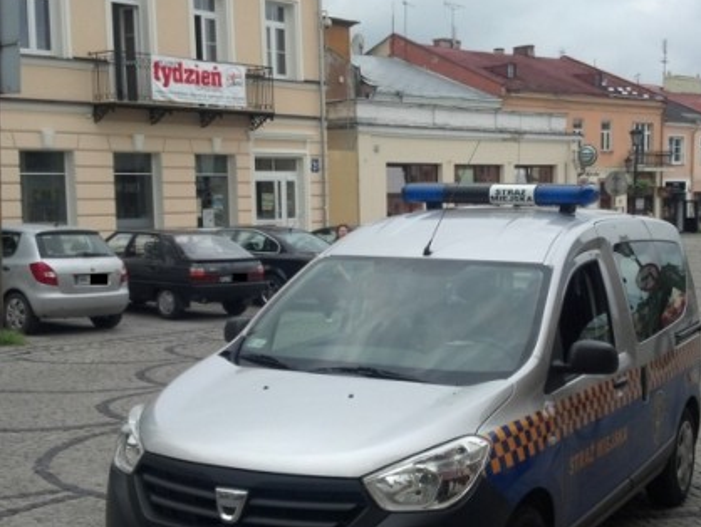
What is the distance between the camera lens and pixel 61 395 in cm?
1138

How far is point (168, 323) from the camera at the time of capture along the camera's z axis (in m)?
18.8

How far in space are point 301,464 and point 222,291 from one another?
15147mm

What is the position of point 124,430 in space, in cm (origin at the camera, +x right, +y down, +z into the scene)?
(-97, 72, 493)

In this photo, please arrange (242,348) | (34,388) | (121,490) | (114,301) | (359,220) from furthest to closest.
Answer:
1. (359,220)
2. (114,301)
3. (34,388)
4. (242,348)
5. (121,490)

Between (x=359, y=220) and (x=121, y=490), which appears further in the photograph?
(x=359, y=220)

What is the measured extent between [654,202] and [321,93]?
115ft

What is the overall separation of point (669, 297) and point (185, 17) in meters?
24.7

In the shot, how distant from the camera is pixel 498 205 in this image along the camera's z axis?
6.34m

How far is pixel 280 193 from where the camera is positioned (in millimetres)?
33050

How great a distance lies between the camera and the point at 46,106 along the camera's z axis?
26.9 m

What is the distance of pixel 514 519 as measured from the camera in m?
4.53

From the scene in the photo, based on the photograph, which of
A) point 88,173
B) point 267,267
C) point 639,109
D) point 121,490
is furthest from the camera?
point 639,109

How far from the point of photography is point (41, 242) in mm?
16880

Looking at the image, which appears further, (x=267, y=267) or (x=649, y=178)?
(x=649, y=178)

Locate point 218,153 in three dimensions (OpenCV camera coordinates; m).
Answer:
(-3.55, -2.96, 31.04)

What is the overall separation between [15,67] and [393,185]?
76.2 feet

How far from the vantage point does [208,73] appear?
29.4 meters

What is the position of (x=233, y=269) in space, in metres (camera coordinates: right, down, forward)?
(-1.98, 0.10, 19.48)

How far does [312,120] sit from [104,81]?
7.21 meters

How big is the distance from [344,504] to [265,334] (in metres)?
1.72

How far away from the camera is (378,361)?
5153mm

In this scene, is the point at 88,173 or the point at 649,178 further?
the point at 649,178
